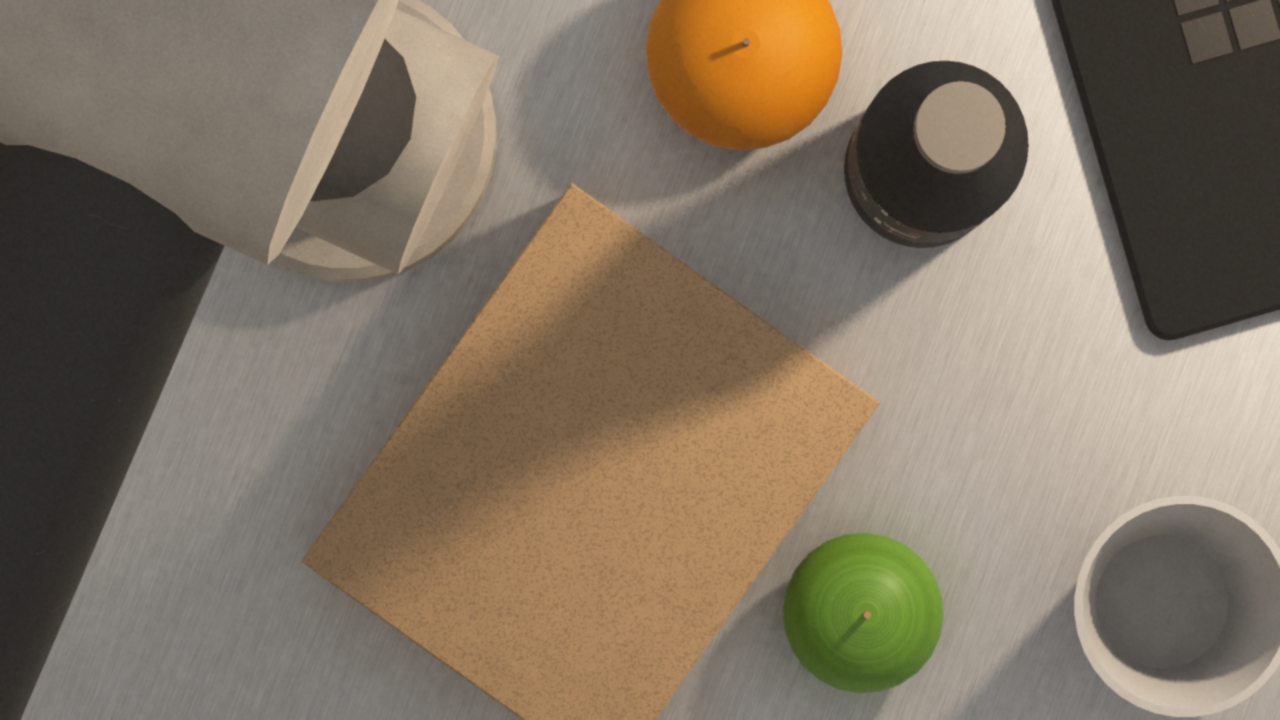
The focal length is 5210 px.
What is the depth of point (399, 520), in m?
1.93
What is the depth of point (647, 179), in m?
1.98
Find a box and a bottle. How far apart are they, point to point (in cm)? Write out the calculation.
Box: at (590, 476), depth ≈ 192.6 cm
Bottle: at (935, 154), depth ≈ 175.3 cm
Gap in the image plane ≈ 16.3 cm
Depth gap = 192.6 - 175.3 = 17.3 cm
Total distance = √(gap in the image plane² + depth gap²) = √(16.3² + 17.3²) = 23.8 cm
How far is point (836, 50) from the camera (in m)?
1.94
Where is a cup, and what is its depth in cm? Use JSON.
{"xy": [1181, 606], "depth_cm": 197.6}
